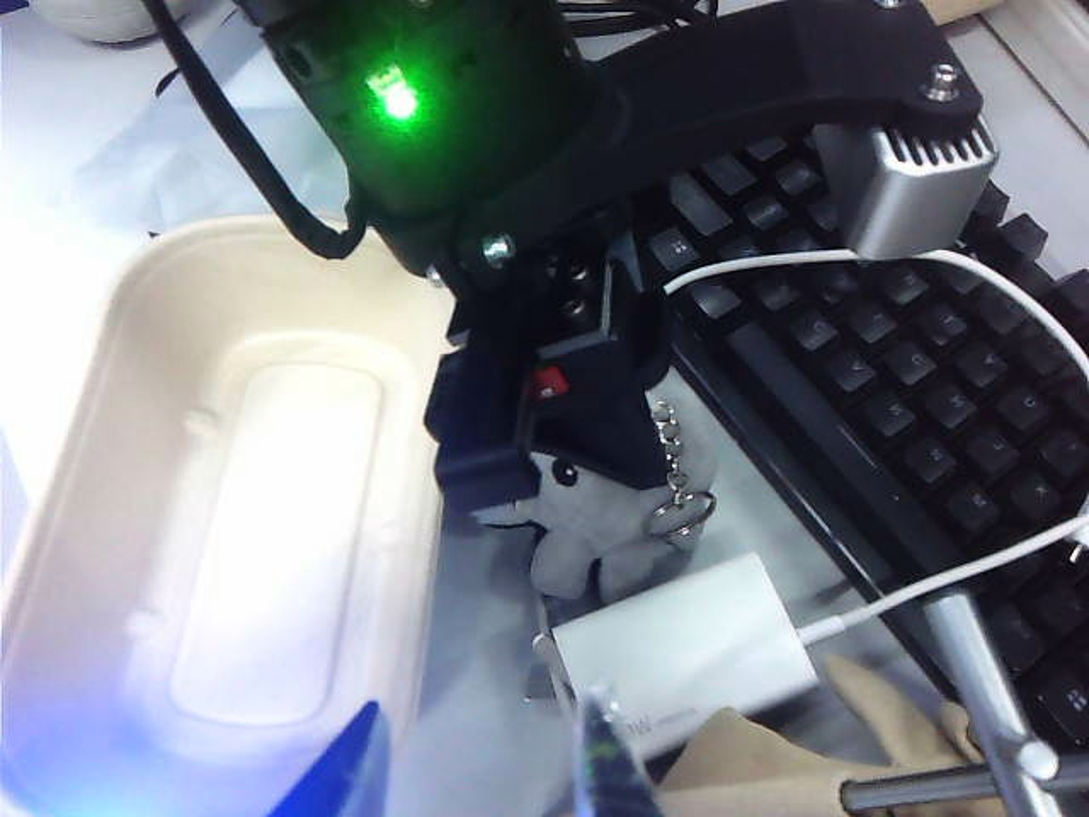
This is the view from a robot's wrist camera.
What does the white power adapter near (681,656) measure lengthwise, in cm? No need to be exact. 6 centimetres
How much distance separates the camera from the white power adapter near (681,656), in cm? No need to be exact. 22 centimetres
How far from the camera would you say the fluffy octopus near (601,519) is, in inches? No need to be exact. 9 inches
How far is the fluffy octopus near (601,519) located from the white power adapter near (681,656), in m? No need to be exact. 0.05 metres
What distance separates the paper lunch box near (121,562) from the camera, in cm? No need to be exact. 25 centimetres
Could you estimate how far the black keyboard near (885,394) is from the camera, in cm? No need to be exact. 26 centimetres
